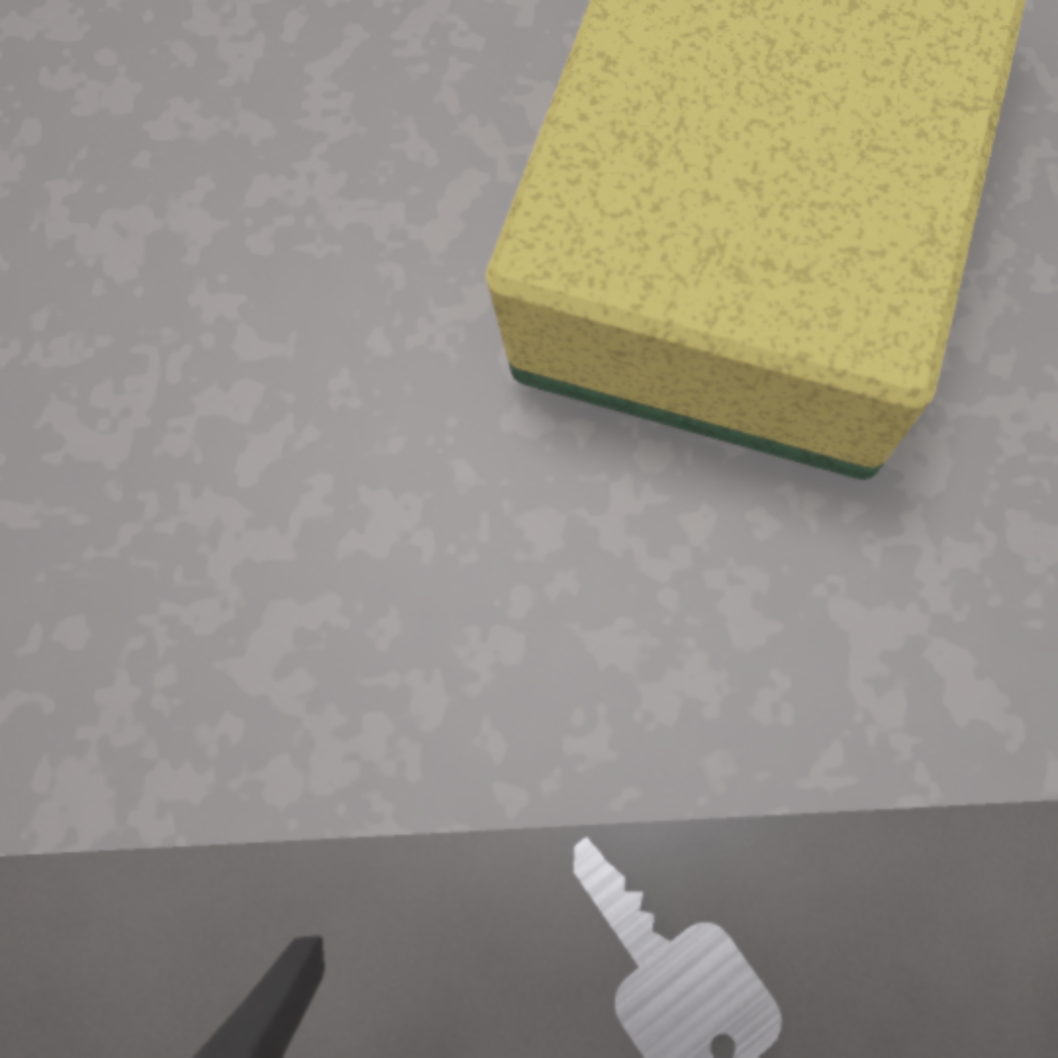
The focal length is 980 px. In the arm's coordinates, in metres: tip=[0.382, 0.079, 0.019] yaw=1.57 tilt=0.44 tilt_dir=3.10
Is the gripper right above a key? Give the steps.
Key: pixel (678, 976)
Going straight down, the gripper lands at: (703, 908)
Error right in the picture: about -0.005 m
Error up in the picture: about -0.010 m
Picture right, in the arm's axes = (cos(yaw), sin(yaw)) = (cos(1.57), sin(1.57)) = (0.001, 1.000)
Picture up, in the arm's axes = (-sin(yaw), cos(yaw)) = (-1.000, 0.001)
Move = error right * picture right + error up * picture up = -0.005 * (0.001, 1.000) + (-0.010) * (-1.000, 0.001) = (0.010, -0.005) m
New position = tip + move = (0.382, 0.079) + (0.010, -0.005) = (0.392, 0.074) m
Length of the move = sqrt(0.010^2 + (-0.005)^2) = 0.011 m
Lined up (within 0.02 m)? 0.011 < 0.02, so yes
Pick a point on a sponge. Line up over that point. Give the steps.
Sponge: pixel (757, 216)
Going straight down, the gripper lands at: (703, 908)
Error right in the picture: about 0.010 m
Error up in the picture: about 0.104 m
Picture right, in the arm's axes = (cos(yaw), sin(yaw)) = (cos(1.57), sin(1.57)) = (0.001, 1.000)
Picture up, in the arm's axes = (-sin(yaw), cos(yaw)) = (-1.000, 0.001)
Move = error right * picture right + error up * picture up = 0.010 * (0.001, 1.000) + 0.104 * (-1.000, 0.001) = (-0.104, 0.010) m
New position = tip + move = (0.382, 0.079) + (-0.104, 0.010) = (0.278, 0.089) m
Length of the move = sqrt((-0.104)^2 + 0.010^2) = 0.104 m
Lined up already (within 0.02 m)? 0.104 >= 0.02, so no
